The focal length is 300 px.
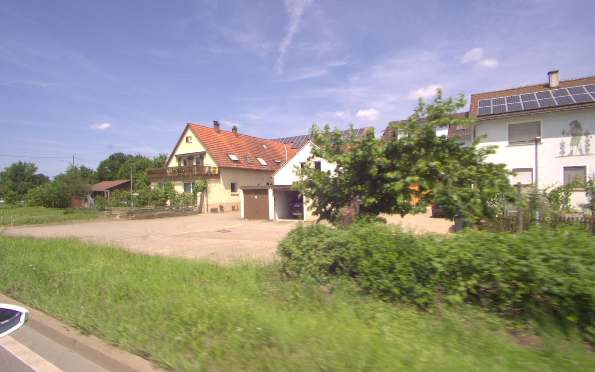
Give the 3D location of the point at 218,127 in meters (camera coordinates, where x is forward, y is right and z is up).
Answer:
(36.21, -9.41, 7.31)

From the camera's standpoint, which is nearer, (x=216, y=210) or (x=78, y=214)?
(x=78, y=214)

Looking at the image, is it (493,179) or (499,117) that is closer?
(493,179)

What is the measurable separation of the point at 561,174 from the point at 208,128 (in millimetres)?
32120

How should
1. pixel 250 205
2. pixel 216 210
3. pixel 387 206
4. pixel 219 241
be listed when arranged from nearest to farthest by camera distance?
pixel 387 206, pixel 219 241, pixel 250 205, pixel 216 210

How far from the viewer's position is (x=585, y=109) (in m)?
17.7

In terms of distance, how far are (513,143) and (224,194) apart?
25.0 meters

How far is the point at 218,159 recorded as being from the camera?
31.4 m

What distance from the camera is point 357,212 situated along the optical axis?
20.6ft

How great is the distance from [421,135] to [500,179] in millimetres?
1603

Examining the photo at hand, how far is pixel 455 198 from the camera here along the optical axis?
537 centimetres

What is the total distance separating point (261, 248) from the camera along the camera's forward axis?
11468 mm

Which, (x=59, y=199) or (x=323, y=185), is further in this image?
(x=59, y=199)

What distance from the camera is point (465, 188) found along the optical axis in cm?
554

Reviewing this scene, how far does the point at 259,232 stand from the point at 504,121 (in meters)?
17.2

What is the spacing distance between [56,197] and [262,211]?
31465 mm

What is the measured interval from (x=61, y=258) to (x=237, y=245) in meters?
6.50

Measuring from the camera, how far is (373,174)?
6.06 meters

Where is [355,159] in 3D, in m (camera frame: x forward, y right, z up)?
(6.48, 1.24, 0.65)

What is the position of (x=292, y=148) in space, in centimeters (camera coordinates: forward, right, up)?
(4676, -91, 637)

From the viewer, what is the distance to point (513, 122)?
19589 mm

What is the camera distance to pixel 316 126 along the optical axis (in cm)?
703

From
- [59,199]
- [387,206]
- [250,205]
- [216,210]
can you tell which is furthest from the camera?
[59,199]
